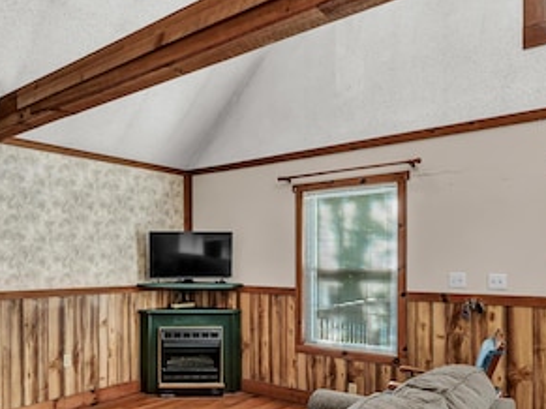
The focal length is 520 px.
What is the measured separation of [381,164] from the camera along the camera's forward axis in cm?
463

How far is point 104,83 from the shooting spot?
3.04m

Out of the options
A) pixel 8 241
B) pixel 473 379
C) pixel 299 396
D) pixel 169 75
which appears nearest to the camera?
pixel 473 379

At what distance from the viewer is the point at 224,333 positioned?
5.07 metres

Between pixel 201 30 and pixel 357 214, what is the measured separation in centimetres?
263

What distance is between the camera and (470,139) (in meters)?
4.26

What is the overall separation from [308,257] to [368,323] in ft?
2.71

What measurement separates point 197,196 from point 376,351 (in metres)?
2.53

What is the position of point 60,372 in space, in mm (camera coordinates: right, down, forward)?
(-1885, 1493, 4216)

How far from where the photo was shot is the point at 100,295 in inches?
185

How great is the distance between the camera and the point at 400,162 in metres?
4.54

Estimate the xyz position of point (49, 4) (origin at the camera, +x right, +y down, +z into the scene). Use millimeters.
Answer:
(-1451, -1277, 3344)

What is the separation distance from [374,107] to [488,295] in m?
1.75

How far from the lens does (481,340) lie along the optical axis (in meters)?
4.05

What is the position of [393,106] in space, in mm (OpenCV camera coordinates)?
(925, -759, 4573)

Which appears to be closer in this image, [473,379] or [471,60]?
[473,379]

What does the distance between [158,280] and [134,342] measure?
2.29ft

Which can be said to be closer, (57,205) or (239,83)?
(57,205)

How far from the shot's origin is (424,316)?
4.31m

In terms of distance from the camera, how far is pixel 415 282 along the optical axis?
4.38 metres

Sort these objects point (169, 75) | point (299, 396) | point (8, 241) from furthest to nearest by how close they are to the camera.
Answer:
point (299, 396), point (8, 241), point (169, 75)

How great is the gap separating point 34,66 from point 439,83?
301cm
